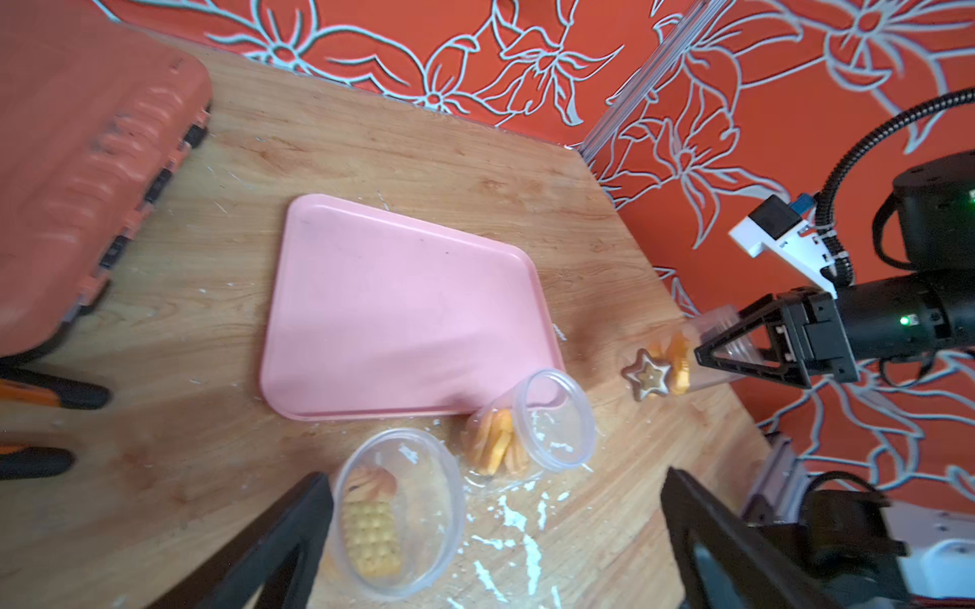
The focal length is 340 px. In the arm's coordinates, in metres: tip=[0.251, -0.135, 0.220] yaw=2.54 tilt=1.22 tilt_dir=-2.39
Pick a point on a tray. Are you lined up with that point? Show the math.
Tray: at (411, 322)
Going straight down, the gripper lands at: (340, 552)
Offset right in the image ≈ 0.019 m
Offset up in the image ≈ 0.183 m
Image right, in the arm's axes = (cos(yaw), sin(yaw)) = (cos(2.54), sin(2.54)) = (-0.824, 0.566)
Image up, in the arm's axes = (-sin(yaw), cos(yaw)) = (-0.566, -0.824)
Move = offset right * image right + offset up * image up = 0.019 * (-0.824, 0.566) + 0.183 * (-0.566, -0.824) = (-0.119, -0.140) m
Goal = tip + move = (0.251, -0.135) + (-0.119, -0.140) = (0.132, -0.275) m
Distance to move = sqrt((-0.119)^2 + (-0.140)^2) = 0.184 m
Lined up (within 0.02 m)? 0.184 >= 0.02, so no
